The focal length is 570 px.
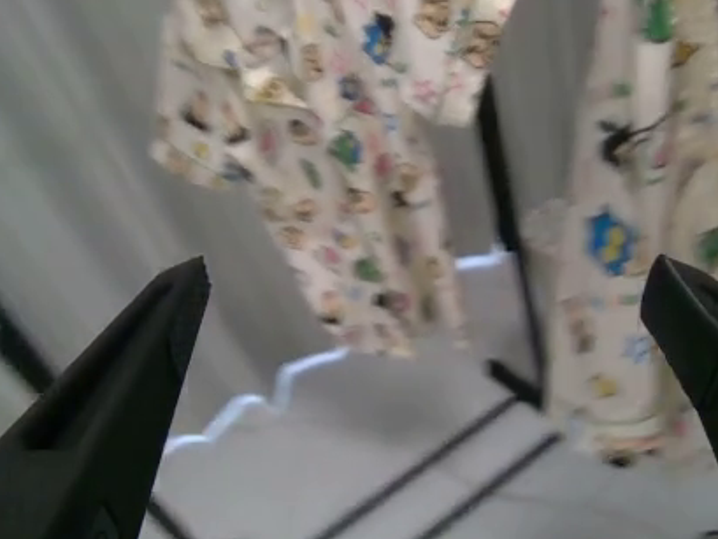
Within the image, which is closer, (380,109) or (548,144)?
(380,109)

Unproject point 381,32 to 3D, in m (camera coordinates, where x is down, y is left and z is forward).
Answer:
(-0.254, -0.025, 0.619)

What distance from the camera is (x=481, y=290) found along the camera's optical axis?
167.1 centimetres

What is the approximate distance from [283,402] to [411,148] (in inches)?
40.24

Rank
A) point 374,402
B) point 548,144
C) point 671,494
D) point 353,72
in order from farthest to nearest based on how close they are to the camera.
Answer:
point 548,144 → point 374,402 → point 671,494 → point 353,72

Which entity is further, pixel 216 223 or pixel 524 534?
pixel 216 223

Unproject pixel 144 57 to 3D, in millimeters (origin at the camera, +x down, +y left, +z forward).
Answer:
(-431, 433, 1188)

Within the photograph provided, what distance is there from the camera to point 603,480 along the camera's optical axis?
3.435ft

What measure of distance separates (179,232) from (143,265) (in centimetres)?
11.2

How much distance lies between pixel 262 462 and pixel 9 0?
3.544 feet

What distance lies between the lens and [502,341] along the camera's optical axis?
147.2cm

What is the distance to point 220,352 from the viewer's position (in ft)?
4.874

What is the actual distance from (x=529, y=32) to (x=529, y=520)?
54.13 inches

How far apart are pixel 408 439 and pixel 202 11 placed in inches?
38.20

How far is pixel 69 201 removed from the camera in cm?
120.5

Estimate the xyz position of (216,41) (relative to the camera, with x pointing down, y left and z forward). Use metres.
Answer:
(-0.282, 0.175, 0.723)

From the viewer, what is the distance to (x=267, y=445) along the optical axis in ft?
4.689

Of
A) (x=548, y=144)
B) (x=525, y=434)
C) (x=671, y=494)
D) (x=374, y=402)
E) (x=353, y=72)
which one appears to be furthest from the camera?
(x=548, y=144)

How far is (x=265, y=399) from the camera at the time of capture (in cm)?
155.2

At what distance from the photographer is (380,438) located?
4.371 ft

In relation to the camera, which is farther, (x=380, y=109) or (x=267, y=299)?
(x=267, y=299)

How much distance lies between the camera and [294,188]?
2.737ft

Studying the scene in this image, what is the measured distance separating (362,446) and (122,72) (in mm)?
957
